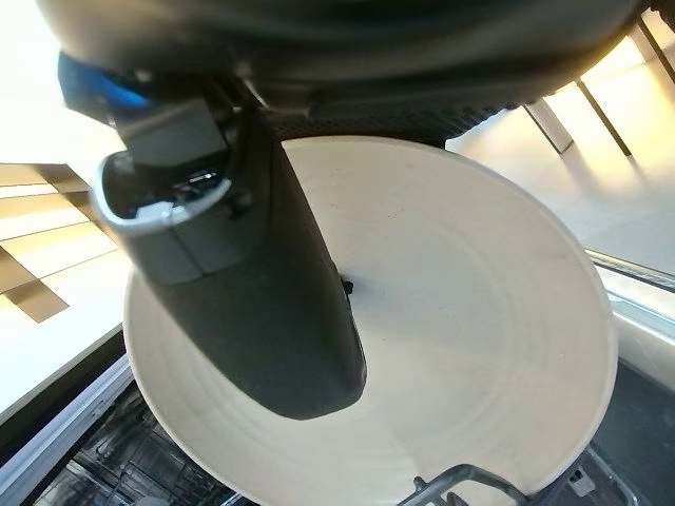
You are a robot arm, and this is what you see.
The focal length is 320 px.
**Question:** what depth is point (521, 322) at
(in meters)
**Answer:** 0.146 meters

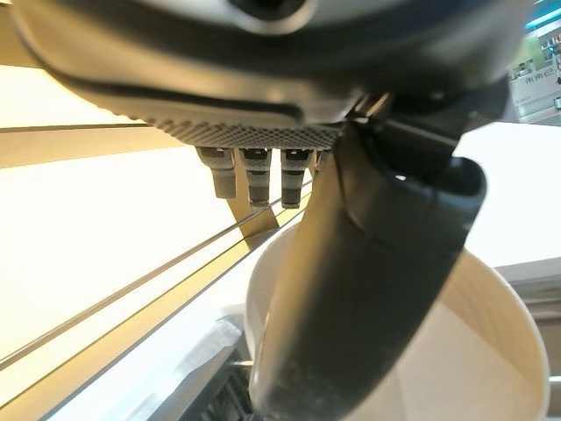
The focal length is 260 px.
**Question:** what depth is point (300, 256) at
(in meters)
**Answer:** 0.072 meters

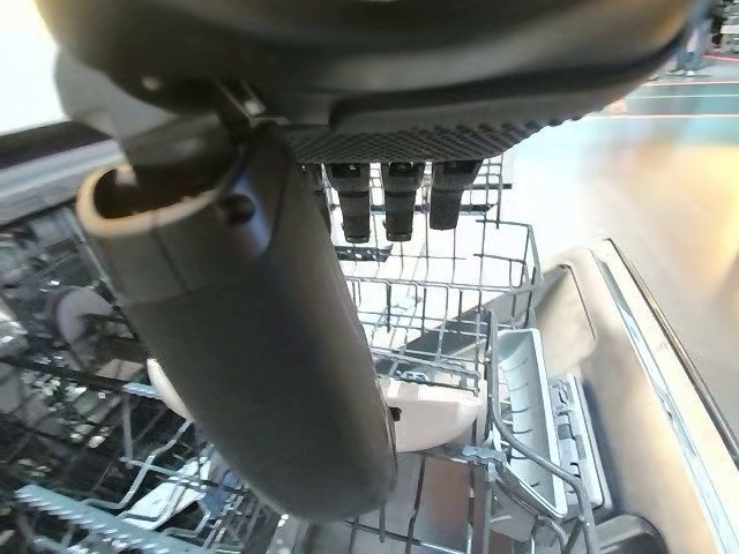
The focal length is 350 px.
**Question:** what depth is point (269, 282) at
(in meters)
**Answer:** 0.056 meters

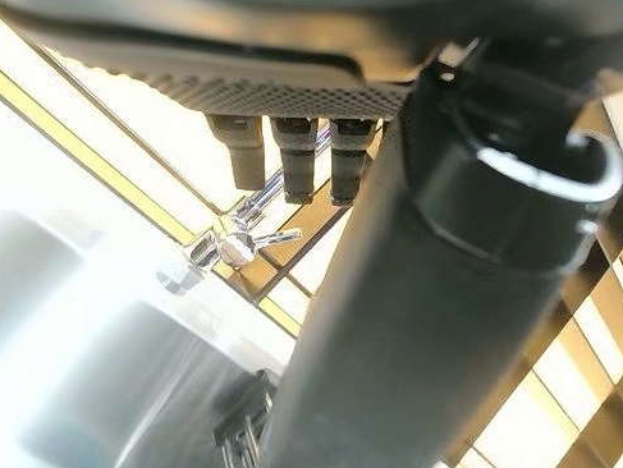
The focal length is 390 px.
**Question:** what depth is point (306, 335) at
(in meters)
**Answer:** 0.076 meters

